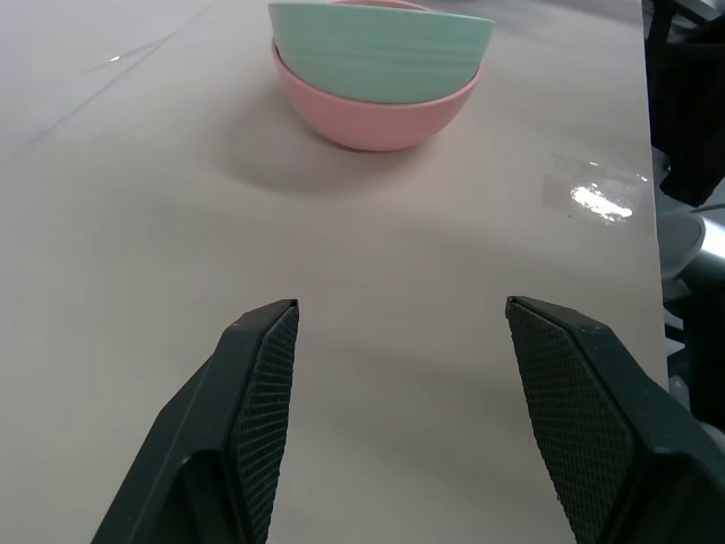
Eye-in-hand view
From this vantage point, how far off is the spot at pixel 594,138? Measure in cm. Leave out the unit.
33.2

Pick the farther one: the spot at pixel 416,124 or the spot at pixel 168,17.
spot at pixel 168,17

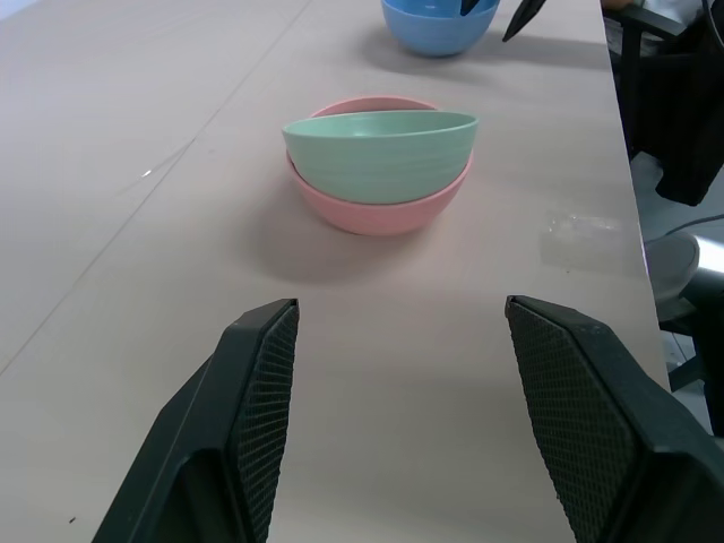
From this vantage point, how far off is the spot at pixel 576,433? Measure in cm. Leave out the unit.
7.0

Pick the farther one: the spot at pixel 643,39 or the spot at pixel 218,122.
spot at pixel 643,39

